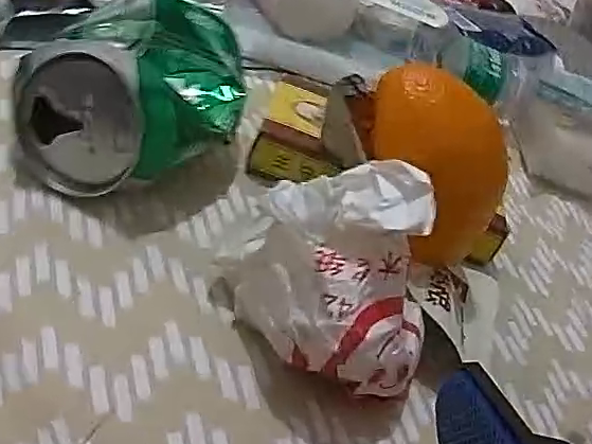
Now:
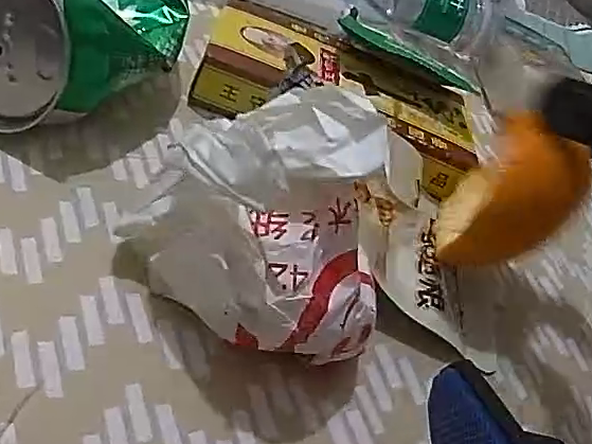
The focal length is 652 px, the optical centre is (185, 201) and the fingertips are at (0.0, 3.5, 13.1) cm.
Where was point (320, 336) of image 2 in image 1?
[358, 361]
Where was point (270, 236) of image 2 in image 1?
[329, 272]
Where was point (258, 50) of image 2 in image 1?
[309, 124]
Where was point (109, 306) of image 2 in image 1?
[174, 348]
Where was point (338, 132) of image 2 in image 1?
[392, 194]
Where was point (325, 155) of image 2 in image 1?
[378, 211]
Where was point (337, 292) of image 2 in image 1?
[377, 327]
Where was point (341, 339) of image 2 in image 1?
[377, 369]
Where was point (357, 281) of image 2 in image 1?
[399, 324]
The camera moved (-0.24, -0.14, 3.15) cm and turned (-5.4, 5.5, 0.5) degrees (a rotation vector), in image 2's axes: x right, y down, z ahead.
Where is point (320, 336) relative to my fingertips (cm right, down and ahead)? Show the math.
Match in image 1: (358, 361)
Lens distortion: too large to triangulate
Estimated depth ≈ 15.8 cm
Right of the camera ≈ 3.4 cm
Down from the camera ≈ 3.4 cm
From the fingertips = (right, down, depth) − fingertips = (3.4, 3.4, 15.8) − (0.0, 3.5, 13.1) = (3.4, -0.1, 2.7) cm
Would closing now pinch that exact spot? no
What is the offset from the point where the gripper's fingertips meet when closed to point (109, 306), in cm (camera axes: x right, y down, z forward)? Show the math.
Match in image 1: (174, 348)
Lens distortion: small
With the camera's turn undone = (174, 348) rotated by (5.4, -5.5, -0.5) degrees = (113, 286)
Disparity in y = 286 − 306 = -20 px
Pixels from centre = 286 − 201 = 85 px
Depth = (focal length × move down − pixels from centre × move ahead) ÷ disparity = (652 × (-0.14) − 85 × 3.15) ÷ (-20) = (-91.28 − 267.75) ÷ (-20) = -359.03 ÷ (-20) = 18.0 cm
Right of the camera = (x − centre x) × depth ÷ focal length = (109 − 185) × 18.0 ÷ 652 = -2.1 cm
Down from the camera = (y − centre y) × depth ÷ focal length = (306 − 201) × 18.0 ÷ 652 = 2.9 cm
From the fingertips = (right, down, depth) − fingertips = (-2.1, 2.9, 18.0) − (0.0, 3.5, 13.1) = (-2.1, -0.6, 4.9) cm
Would closing now pinch that exact spot? no
